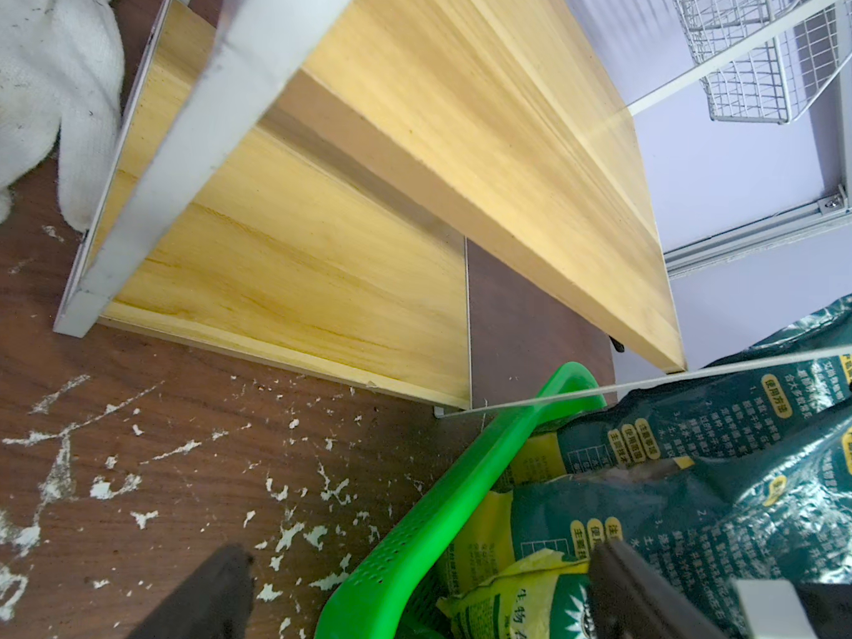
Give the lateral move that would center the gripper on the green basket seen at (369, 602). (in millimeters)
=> Left: 22 mm.
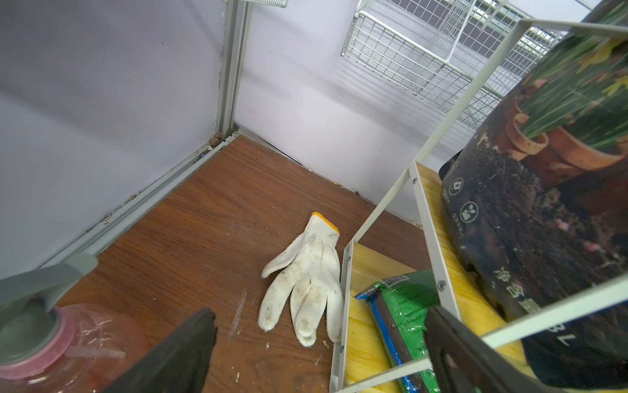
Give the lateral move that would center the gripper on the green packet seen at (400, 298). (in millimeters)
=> Right: 102 mm.
